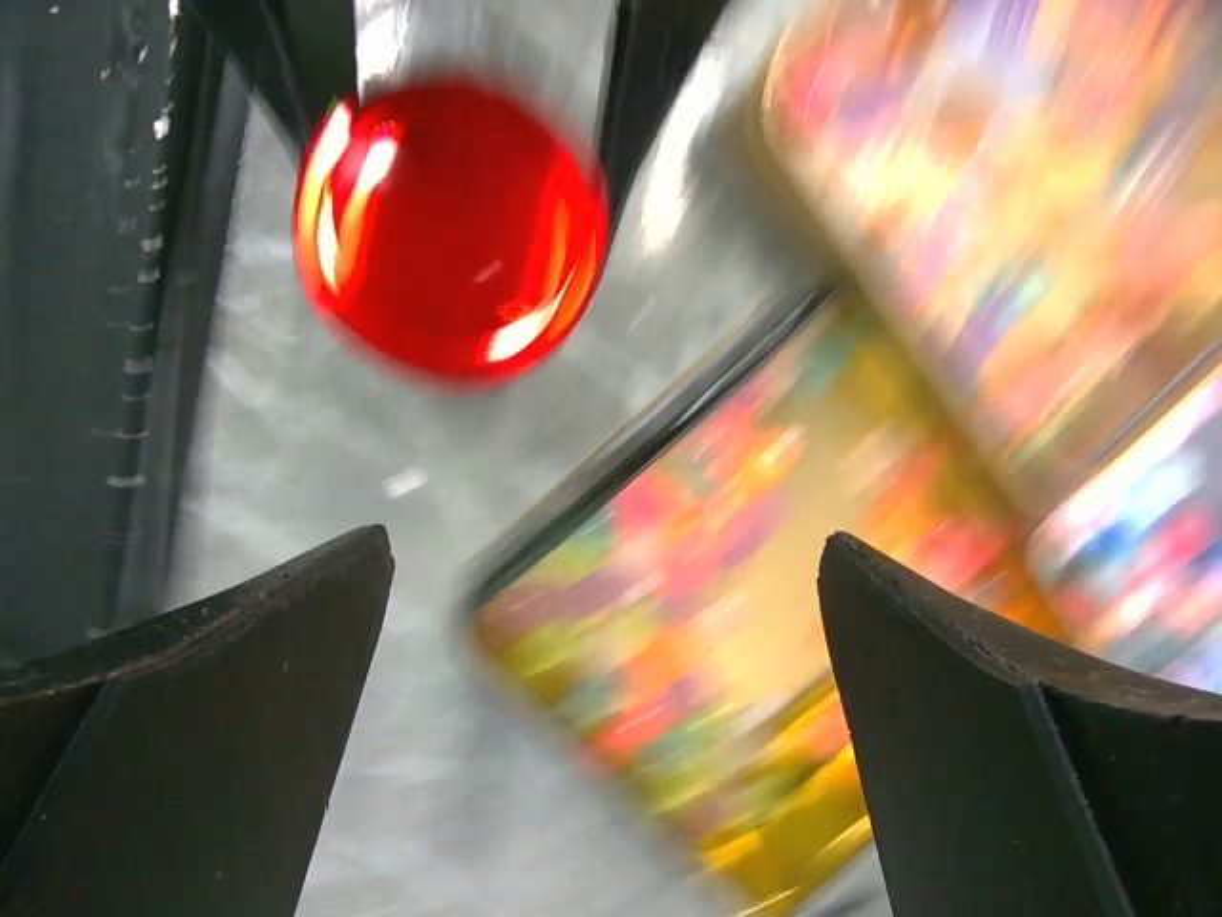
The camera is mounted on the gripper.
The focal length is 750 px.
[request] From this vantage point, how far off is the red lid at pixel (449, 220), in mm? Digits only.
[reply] 150
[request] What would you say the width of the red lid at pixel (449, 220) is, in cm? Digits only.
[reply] 6.1
